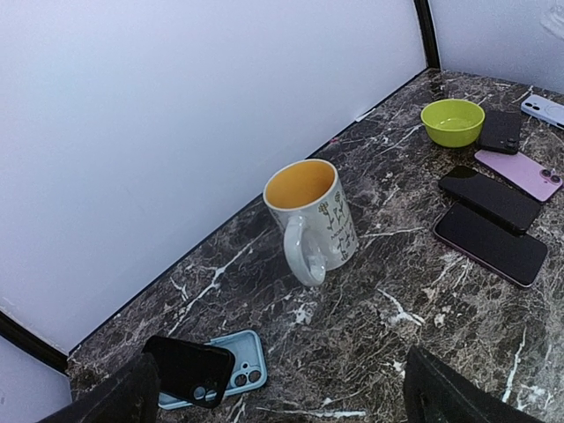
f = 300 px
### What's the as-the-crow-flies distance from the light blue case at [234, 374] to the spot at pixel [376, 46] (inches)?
The distance is about 28.1in.

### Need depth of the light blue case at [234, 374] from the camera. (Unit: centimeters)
I'd estimate 31.5cm.

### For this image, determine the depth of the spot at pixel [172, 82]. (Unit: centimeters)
Approximately 42.2cm.

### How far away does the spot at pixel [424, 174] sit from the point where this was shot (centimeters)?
43.2cm from the camera.

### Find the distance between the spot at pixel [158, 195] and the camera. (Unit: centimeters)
About 47.6cm from the camera.

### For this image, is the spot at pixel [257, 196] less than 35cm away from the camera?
No

